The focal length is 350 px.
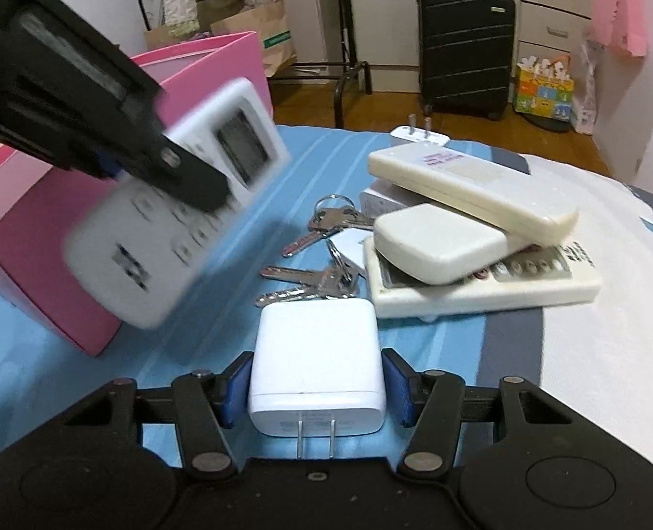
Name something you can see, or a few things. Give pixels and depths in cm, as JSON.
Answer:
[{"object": "white charger", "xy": [316, 357], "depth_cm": 12.7}, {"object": "box", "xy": [33, 242], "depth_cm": 13.4}]

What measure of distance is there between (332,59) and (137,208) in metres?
1.73

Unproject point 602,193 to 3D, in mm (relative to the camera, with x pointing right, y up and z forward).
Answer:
(243, 65, 242)

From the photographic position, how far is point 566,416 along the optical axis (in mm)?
65

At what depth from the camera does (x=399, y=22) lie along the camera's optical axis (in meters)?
1.23

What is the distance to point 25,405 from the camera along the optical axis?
16.7cm

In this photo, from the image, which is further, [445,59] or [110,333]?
[445,59]

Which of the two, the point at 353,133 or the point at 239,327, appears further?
the point at 353,133

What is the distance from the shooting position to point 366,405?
111mm

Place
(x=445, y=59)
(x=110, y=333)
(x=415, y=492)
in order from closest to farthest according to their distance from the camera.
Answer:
(x=415, y=492) < (x=110, y=333) < (x=445, y=59)

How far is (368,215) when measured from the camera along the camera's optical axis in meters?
0.24

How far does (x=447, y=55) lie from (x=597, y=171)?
0.70 m

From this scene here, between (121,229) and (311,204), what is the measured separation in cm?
16.6

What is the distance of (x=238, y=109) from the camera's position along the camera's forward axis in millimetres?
152

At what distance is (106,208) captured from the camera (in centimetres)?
11.5

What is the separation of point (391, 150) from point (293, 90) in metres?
1.59

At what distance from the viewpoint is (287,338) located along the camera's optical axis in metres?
0.14

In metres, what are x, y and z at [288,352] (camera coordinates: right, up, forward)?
(-0.014, -0.032, 0.129)
